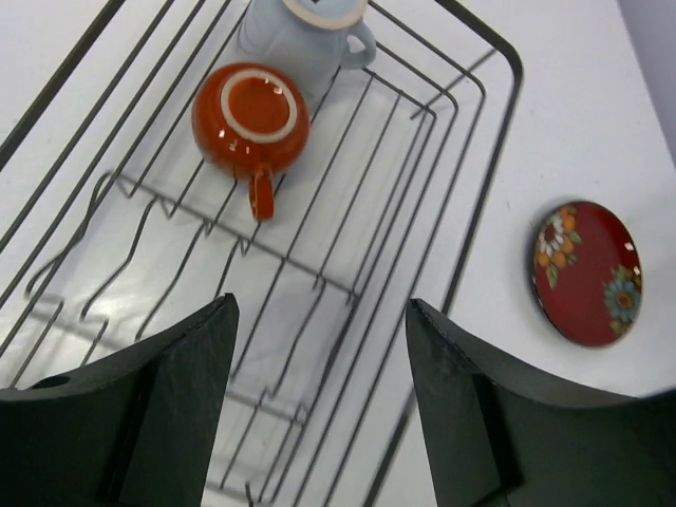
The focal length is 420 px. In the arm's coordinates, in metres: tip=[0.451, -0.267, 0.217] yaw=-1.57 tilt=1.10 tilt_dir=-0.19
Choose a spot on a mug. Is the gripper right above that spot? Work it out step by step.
Mug: pixel (251, 114)
Going straight down, the gripper lands at: (244, 320)
Error right in the picture: about -0.015 m
Error up in the picture: about 0.131 m
Picture right, in the arm's axes = (cos(yaw), sin(yaw)) = (cos(-1.57), sin(-1.57)) = (0.001, -1.000)
Picture up, in the arm's axes = (-sin(yaw), cos(yaw)) = (1.000, 0.001)
Move = error right * picture right + error up * picture up = -0.015 * (0.001, -1.000) + 0.131 * (1.000, 0.001) = (0.131, 0.015) m
Goal = tip + move = (0.451, -0.267) + (0.131, 0.015) = (0.582, -0.252) m
Distance to move = sqrt(0.131^2 + 0.015^2) = 0.132 m
Lined up (within 0.02 m)? 0.132 >= 0.02, so no
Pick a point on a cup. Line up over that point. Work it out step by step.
Cup: pixel (302, 32)
Going straight down, the gripper lands at: (244, 320)
Error right in the picture: about 0.012 m
Error up in the picture: about 0.184 m
Picture right, in the arm's axes = (cos(yaw), sin(yaw)) = (cos(-1.57), sin(-1.57)) = (0.001, -1.000)
Picture up, in the arm's axes = (-sin(yaw), cos(yaw)) = (1.000, 0.001)
Move = error right * picture right + error up * picture up = 0.012 * (0.001, -1.000) + 0.184 * (1.000, 0.001) = (0.184, -0.012) m
Goal = tip + move = (0.451, -0.267) + (0.184, -0.012) = (0.635, -0.279) m
Distance to move = sqrt(0.184^2 + (-0.012)^2) = 0.184 m
Already lined up (within 0.02 m)? 0.184 >= 0.02, so no
